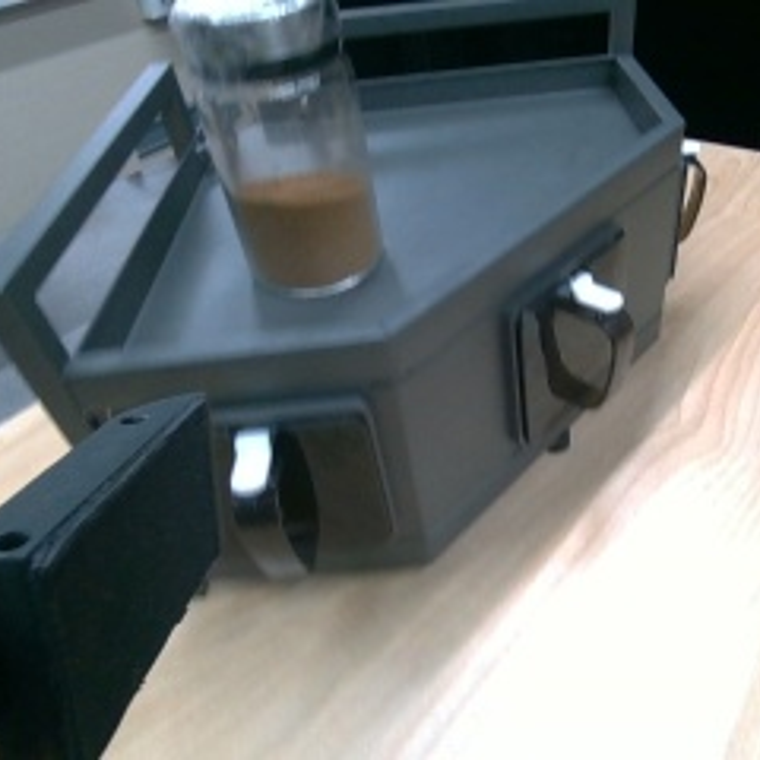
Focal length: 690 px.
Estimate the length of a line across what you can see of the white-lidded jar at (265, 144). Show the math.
True size ≈ 6.4 cm
Edges: (212, 157), (363, 122)
Apparent size = √((363 − 212)² + (157 − 122)²) = 155 px
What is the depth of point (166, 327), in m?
0.305
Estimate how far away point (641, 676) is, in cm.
29.6
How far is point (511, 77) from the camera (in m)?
0.457
